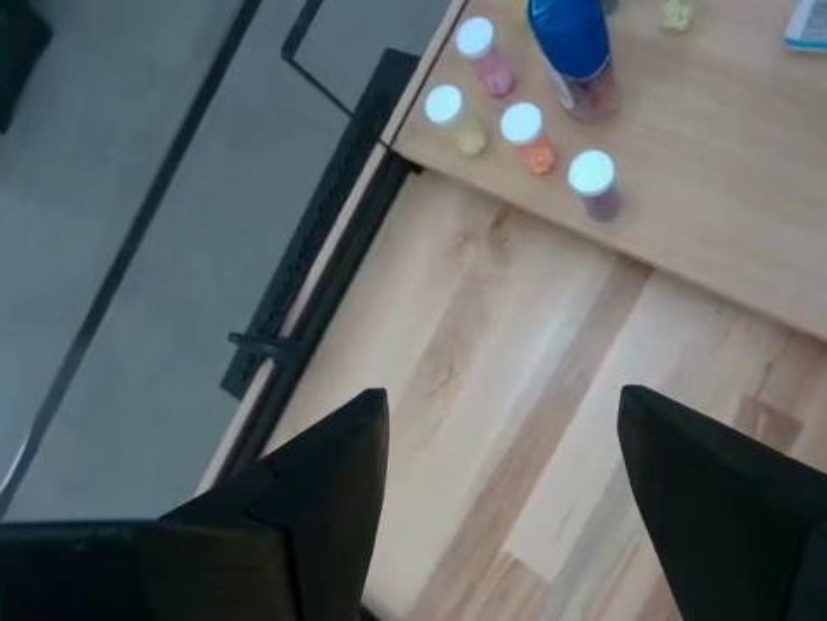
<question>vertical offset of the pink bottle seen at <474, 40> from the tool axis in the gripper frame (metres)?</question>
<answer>The gripper should go 0.10 m up.</answer>
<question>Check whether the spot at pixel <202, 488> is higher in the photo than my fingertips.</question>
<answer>No.</answer>
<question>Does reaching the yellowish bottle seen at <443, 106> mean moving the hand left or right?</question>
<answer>Easy: left.</answer>
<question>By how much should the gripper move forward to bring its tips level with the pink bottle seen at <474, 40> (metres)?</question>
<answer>0.31 m.</answer>
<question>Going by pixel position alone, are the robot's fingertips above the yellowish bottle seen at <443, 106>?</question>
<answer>No.</answer>
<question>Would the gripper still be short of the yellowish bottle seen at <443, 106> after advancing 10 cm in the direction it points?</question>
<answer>Yes</answer>
